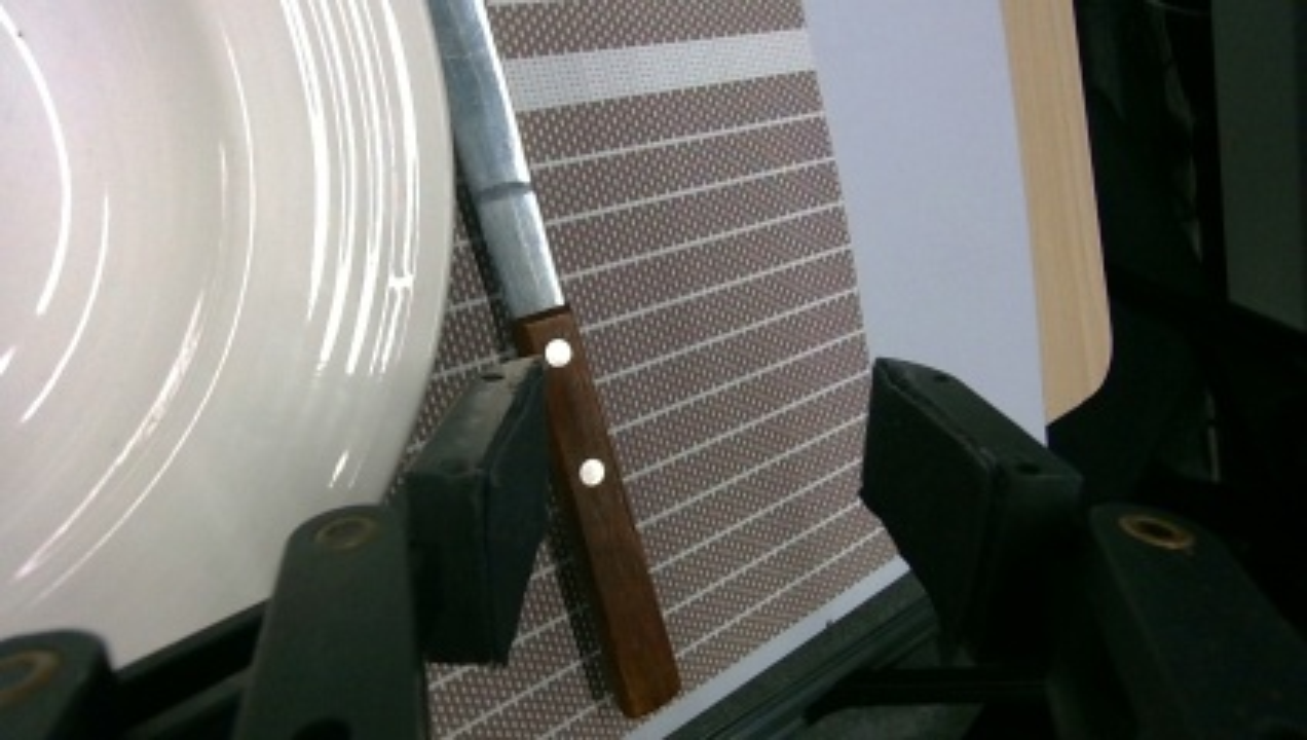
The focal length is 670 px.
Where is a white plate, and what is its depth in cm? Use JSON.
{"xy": [229, 161], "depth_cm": 9.9}
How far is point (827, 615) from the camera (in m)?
0.202
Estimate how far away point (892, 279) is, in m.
0.207
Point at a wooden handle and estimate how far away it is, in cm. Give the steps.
Location: (587, 485)
Edge pixels: (572, 520), (628, 503)
Size in the image = √((628 - 572)² + (520 - 503)²) = 59 px
Actual size ≈ 1.3 cm
Distance from the camera = focal length × actual size / size in the image = 670 × 1.3 / 59 = 14.8 cm
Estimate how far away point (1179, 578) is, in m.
0.060
